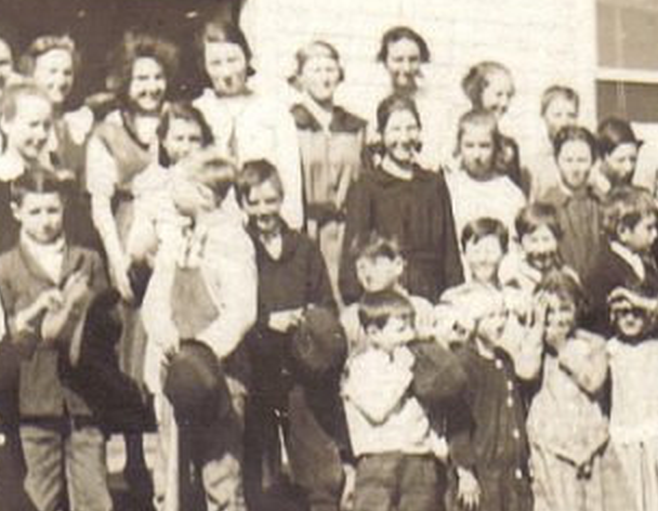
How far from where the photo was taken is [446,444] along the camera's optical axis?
670cm

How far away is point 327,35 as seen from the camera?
9.88 metres

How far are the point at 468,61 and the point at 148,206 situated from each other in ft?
13.4

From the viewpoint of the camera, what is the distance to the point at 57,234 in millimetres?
6417

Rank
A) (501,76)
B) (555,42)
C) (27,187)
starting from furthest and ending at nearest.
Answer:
(555,42)
(501,76)
(27,187)

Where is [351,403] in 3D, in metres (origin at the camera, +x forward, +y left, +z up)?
(6.65, -0.09, -0.57)

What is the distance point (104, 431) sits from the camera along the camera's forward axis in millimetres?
6471

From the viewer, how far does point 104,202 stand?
283 inches

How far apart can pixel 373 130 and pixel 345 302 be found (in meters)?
2.33

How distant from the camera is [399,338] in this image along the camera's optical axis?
260 inches

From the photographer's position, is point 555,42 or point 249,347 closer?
point 249,347

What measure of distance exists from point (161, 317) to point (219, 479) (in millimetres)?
658

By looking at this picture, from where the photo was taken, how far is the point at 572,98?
8563 mm

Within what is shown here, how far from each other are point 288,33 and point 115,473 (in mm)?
2861

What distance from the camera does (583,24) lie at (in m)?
10.9

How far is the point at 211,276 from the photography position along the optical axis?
6623 mm

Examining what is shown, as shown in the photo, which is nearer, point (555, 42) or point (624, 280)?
point (624, 280)

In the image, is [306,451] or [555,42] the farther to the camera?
[555,42]

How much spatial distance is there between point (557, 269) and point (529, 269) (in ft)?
0.44

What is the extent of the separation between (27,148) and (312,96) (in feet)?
5.66

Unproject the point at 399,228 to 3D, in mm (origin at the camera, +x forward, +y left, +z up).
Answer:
(7320, -298, 115)

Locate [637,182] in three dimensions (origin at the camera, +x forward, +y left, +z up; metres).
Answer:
(9.14, -1.63, 0.38)

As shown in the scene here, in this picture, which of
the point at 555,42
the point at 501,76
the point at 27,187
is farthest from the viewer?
the point at 555,42
